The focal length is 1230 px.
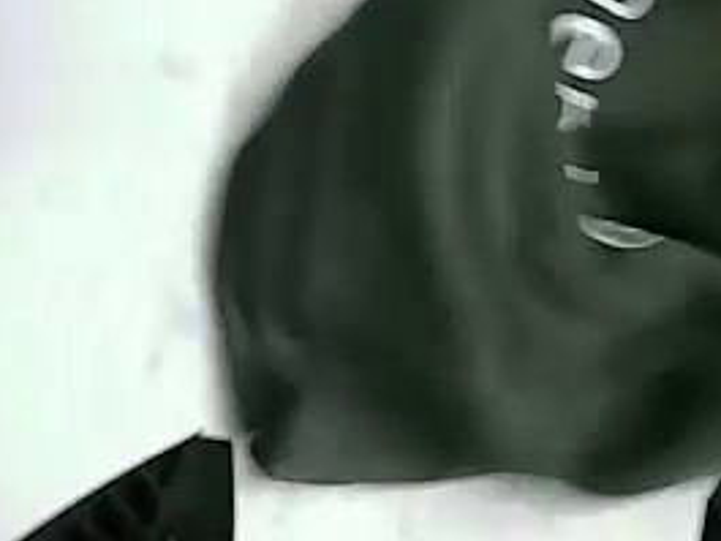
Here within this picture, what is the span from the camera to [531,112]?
24.9 cm

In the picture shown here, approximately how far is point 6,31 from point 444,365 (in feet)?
0.390

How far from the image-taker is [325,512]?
26.9 centimetres

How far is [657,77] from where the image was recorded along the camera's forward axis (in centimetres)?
25.2

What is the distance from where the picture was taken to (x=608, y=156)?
0.833 ft

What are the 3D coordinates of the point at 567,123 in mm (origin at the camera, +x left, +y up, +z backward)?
(-42, 30, -254)

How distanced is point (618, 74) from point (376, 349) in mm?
74

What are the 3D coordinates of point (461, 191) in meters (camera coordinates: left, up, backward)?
(-0.020, 0.016, -0.244)

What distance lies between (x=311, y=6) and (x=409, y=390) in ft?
0.273

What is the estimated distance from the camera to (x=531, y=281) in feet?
0.815

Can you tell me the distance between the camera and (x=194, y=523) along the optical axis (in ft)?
0.406

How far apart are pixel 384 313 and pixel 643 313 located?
5.2 cm

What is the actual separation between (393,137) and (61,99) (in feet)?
0.244

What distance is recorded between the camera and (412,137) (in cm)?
24.5

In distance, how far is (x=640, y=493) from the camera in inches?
10.19

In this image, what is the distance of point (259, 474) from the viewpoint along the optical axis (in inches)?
10.62

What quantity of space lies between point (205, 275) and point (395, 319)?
0.146 feet

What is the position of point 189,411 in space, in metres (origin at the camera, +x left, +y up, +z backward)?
(0.038, -0.031, -0.269)
